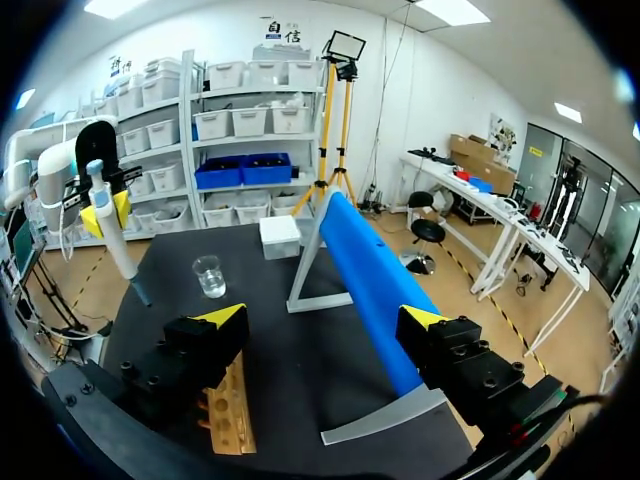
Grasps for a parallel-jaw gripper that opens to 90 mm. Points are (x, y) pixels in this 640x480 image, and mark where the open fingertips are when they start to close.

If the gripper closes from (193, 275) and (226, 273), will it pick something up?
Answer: Yes

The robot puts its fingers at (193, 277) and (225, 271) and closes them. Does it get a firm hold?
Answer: Yes

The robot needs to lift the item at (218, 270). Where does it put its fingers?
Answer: [[192, 279], [225, 267]]

